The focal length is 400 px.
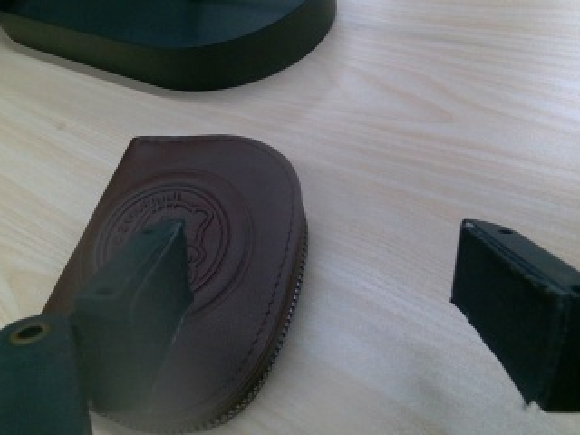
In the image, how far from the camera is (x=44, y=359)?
0.056 m

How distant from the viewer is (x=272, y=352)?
5.08 inches

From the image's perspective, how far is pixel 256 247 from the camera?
0.139m

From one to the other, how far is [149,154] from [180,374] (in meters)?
0.090

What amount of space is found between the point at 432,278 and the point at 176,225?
0.335 feet

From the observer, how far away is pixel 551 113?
18.7cm

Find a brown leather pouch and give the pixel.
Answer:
(203, 254)

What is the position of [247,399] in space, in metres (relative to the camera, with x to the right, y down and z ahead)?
(-0.014, 0.059, 0.127)

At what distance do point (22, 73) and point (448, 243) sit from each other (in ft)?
0.982

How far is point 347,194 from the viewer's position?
0.178 m

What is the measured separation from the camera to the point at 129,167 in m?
0.164

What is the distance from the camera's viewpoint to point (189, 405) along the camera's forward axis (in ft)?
0.395

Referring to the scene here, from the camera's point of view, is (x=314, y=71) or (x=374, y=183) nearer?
(x=374, y=183)

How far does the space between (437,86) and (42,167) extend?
22.0 cm

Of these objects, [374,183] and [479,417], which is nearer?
[479,417]

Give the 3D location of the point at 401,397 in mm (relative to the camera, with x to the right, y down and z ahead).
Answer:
(37, 60, 130)

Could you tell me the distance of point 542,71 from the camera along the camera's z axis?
0.203m

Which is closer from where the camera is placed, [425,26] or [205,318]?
[205,318]
